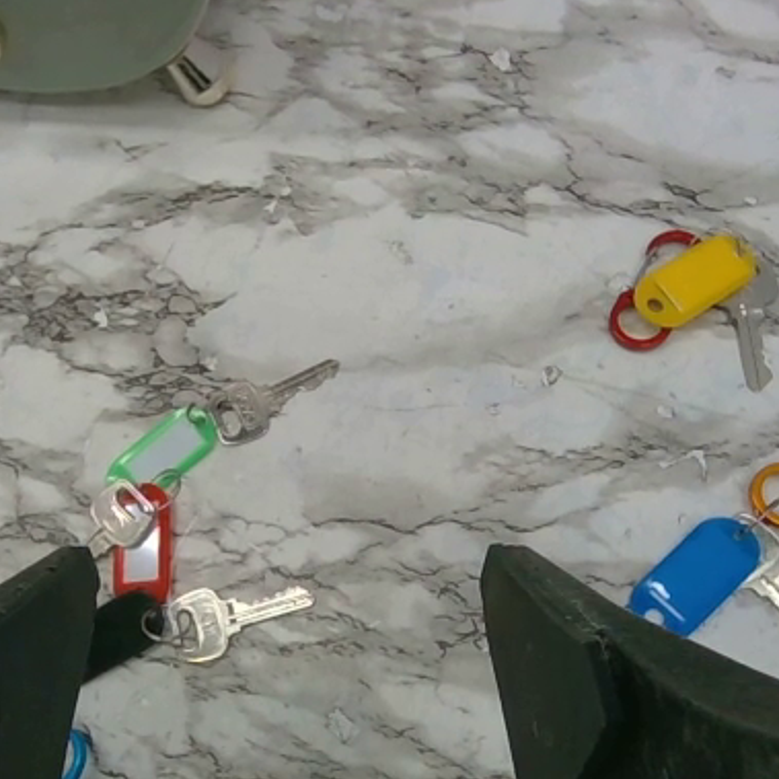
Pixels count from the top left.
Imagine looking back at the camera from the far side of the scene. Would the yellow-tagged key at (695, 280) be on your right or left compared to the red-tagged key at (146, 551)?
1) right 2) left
2)
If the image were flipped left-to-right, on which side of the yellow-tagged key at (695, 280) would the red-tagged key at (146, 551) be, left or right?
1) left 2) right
2)
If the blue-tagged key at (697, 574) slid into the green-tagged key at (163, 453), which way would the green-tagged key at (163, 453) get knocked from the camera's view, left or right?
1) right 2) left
2)
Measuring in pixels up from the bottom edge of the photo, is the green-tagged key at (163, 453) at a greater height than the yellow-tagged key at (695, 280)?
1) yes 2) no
2)
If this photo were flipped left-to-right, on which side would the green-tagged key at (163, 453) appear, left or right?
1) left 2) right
2)
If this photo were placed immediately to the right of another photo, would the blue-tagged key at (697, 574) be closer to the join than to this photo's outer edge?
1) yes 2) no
2)
